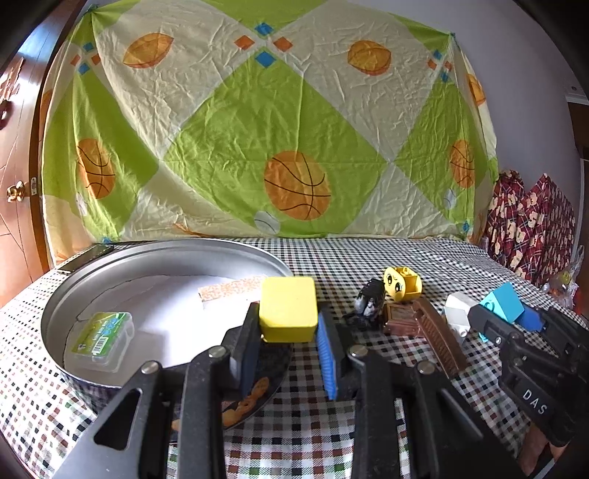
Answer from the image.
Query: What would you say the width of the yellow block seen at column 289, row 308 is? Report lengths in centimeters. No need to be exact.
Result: Maybe 3 centimeters.
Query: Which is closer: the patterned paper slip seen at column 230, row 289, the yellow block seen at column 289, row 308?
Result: That would be the yellow block.
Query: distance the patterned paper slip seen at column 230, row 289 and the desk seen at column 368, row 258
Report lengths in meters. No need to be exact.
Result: ~0.32 meters
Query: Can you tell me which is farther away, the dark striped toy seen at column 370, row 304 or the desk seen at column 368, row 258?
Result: It's the desk.
